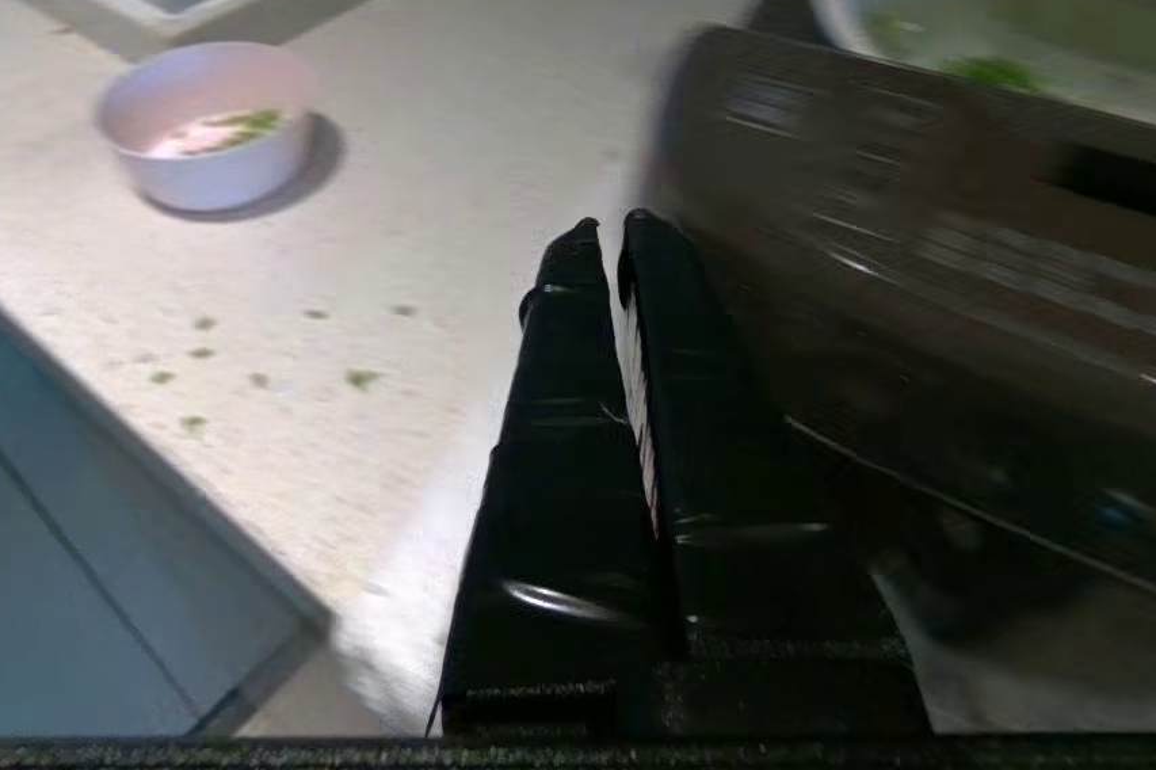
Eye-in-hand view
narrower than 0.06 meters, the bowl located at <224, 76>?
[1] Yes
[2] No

2

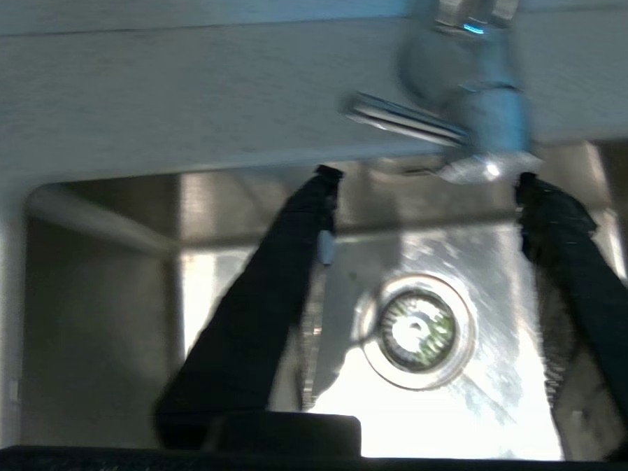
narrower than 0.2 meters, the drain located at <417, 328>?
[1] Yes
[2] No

1

